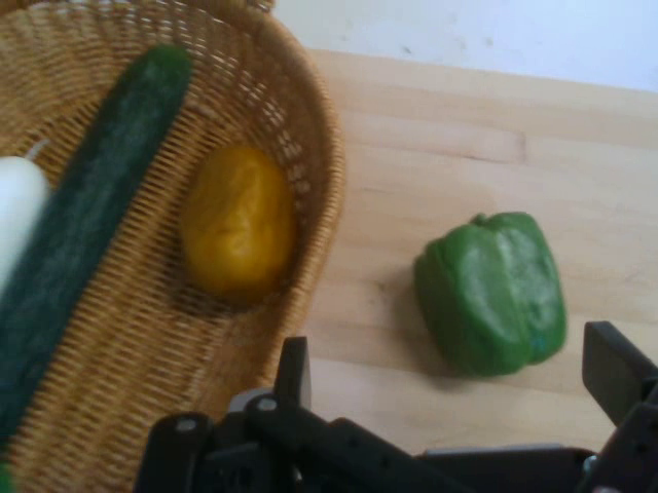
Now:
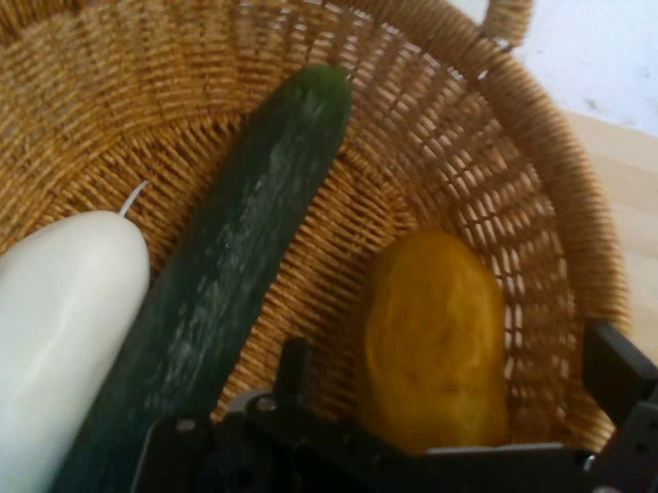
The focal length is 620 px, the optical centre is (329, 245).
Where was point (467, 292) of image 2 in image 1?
[242, 173]
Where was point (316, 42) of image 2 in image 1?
[161, 28]
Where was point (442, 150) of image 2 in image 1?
[262, 93]
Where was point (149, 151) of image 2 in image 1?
[56, 123]
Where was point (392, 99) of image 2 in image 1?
[222, 61]
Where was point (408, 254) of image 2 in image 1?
[211, 157]
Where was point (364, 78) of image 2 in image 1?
[201, 49]
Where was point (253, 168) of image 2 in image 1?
[108, 117]
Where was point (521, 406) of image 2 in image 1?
[297, 249]
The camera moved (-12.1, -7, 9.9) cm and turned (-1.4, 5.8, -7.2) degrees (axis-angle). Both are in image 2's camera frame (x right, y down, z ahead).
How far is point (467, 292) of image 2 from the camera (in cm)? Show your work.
Match in image 1: (242, 173)
Lens distortion: small
With the camera's turn undone = (242, 173) rotated by (1.4, -5.8, 7.2) degrees = (188, 142)
Parallax in x = 188 − 467 = -279 px
Pixels from centre = 188 − 329 = -141 px
Depth = (focal length × move right − pixels from centre × move ahead) ÷ parallax = (620 × (-12.1) − (-141) × 9.9) ÷ (-279) = (-7502 − (-1395.9)) ÷ (-279) = -6106.1 ÷ (-279) = 21.9 cm
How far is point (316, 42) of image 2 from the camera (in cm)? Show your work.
Match in image 1: (161, 28)
Lens distortion: small
With the camera's turn undone = (161, 28) rotated by (1.4, -5.8, 7.2) degrees = (121, -21)
Parallax in x = 121 − 316 = -195 px
Pixels from centre = 121 − 329 = -208 px
Depth = (focal length × move right − pixels from centre × move ahead) ÷ parallax = (620 × (-12.1) − (-208) × 9.9) ÷ (-195) = (-7502 − (-2059.2)) ÷ (-195) = -5442.8 ÷ (-195) = 27.9 cm
